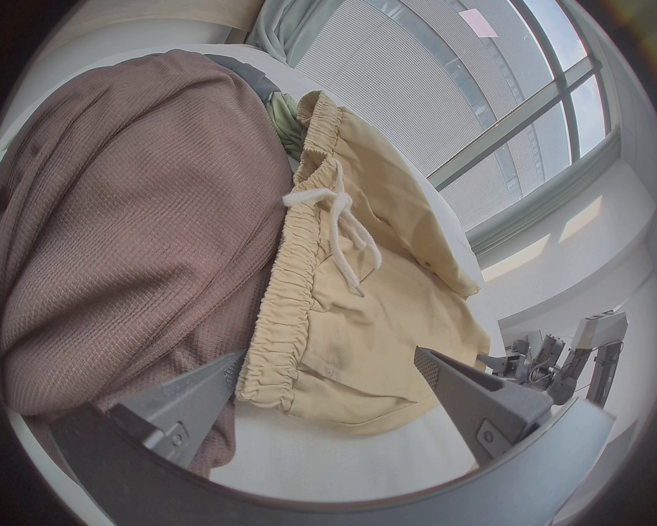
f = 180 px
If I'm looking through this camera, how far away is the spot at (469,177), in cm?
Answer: 109.6 cm
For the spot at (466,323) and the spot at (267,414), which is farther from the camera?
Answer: The spot at (466,323)
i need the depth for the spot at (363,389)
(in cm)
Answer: 10.8 cm
